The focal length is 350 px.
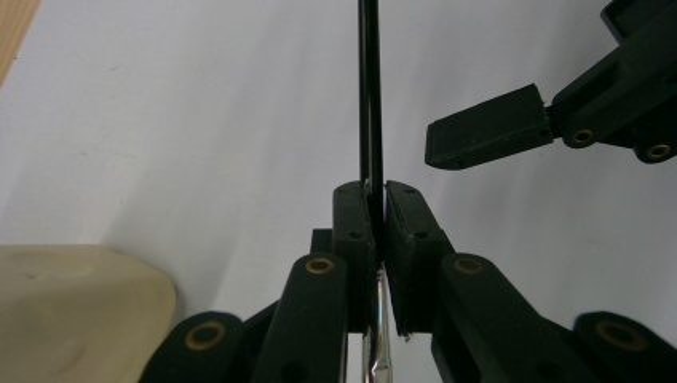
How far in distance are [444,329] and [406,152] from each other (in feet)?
0.493

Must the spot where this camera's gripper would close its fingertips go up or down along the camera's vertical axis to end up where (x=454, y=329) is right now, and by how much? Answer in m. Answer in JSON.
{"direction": "down", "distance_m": 0.020}

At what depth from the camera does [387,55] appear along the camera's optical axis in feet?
0.725

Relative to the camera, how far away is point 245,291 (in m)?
0.219

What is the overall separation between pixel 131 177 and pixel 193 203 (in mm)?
54

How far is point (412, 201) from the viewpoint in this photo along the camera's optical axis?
91 mm

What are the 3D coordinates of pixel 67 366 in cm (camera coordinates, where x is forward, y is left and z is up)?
(15.3, 12.1, -7.8)

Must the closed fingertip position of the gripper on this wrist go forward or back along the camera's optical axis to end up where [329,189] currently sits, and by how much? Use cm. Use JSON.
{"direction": "forward", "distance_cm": 10.3}

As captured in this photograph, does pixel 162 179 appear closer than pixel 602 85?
No

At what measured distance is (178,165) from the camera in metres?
0.239

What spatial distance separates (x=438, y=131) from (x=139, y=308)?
182 millimetres

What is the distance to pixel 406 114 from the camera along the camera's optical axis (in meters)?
0.214

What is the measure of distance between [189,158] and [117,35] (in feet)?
0.392

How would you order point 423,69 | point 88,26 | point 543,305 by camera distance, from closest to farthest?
point 543,305 < point 423,69 < point 88,26

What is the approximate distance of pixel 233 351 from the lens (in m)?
0.053

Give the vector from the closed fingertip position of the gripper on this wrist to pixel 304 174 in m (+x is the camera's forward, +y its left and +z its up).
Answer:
(0.108, 0.032, 0.018)

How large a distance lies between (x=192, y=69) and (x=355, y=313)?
0.756ft

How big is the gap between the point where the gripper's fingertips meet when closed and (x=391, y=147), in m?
0.108

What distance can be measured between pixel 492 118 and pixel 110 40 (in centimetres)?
28.3

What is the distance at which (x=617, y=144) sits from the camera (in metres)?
0.113

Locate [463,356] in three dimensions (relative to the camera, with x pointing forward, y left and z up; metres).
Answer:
(0.066, -0.024, -0.032)

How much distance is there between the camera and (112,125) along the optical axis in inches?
9.95

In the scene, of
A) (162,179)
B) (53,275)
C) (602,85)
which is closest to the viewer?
(602,85)

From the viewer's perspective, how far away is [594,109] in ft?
0.333

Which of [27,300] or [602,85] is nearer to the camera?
[602,85]

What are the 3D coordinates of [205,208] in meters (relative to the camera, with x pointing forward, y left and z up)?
(0.231, 0.089, -0.011)

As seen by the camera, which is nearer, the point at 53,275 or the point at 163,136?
the point at 53,275
